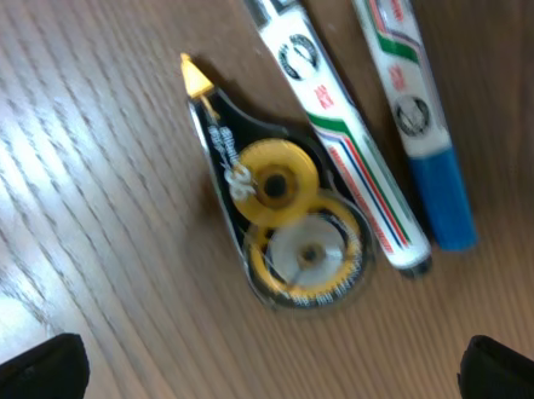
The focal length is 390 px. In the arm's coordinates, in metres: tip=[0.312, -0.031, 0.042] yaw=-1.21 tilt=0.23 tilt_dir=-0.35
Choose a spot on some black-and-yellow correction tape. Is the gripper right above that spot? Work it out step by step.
Black-and-yellow correction tape: pixel (300, 231)
Where the gripper would land: (247, 276)
Gap right in the image: about 0.018 m
Gap up in the image: about 0.017 m
Image right, in the arm's axes = (cos(yaw), sin(yaw)) = (cos(-1.21), sin(-1.21)) = (0.353, -0.936)
Image up, in the arm's axes = (-sin(yaw), cos(yaw)) = (0.936, 0.353)
Move = gap right * image right + gap up * image up = 0.018 * (0.353, -0.936) + 0.017 * (0.936, 0.353) = (0.022, -0.011) m
New position = tip + move = (0.312, -0.031) + (0.022, -0.011) = (0.334, -0.042) m
Length of the move = sqrt(0.022^2 + (-0.011)^2) = 0.025 m
Lined up (within 0.02 m)? 0.025 >= 0.02, so no
